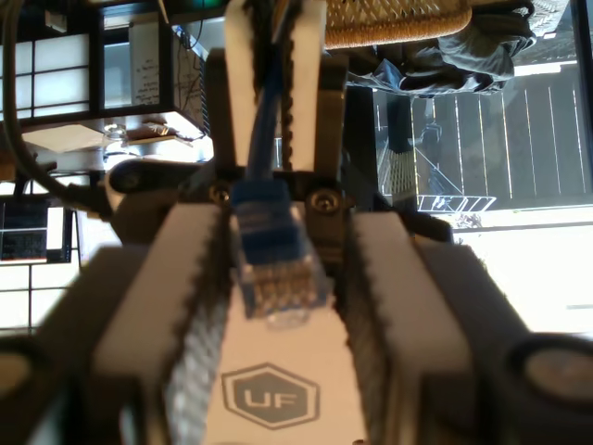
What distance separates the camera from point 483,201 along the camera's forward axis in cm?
289.2

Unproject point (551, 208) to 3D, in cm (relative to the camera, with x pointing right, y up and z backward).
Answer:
(127.4, 9.0, -281.6)

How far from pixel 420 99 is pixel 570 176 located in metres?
0.828

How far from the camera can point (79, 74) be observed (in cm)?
252.3

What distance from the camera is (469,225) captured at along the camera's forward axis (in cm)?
299.0

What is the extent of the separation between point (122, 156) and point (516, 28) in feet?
4.671

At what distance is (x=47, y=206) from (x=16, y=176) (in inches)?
7.81

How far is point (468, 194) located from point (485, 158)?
0.197 metres

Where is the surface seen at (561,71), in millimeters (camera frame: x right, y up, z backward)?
(1319, 763, -2816)

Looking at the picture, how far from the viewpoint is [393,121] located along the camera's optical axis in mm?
2656

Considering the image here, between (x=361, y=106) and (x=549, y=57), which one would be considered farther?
(x=549, y=57)

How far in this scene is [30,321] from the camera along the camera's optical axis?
8.269 ft

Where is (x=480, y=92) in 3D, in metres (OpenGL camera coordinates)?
(0.669, 0.481, -2.041)

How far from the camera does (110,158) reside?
2.103 meters

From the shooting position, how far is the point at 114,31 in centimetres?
266.9

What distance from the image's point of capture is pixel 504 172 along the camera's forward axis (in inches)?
113.19

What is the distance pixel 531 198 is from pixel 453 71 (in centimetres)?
116.6

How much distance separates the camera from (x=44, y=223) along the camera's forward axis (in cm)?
230.7

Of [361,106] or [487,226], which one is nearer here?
[361,106]

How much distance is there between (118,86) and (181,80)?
57.1 centimetres
